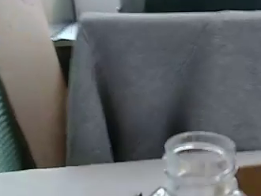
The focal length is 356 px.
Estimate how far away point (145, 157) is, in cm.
55.2
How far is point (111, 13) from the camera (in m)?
0.501
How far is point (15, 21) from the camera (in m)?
1.069
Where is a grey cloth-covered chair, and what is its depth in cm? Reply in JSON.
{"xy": [243, 79], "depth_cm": 47.4}
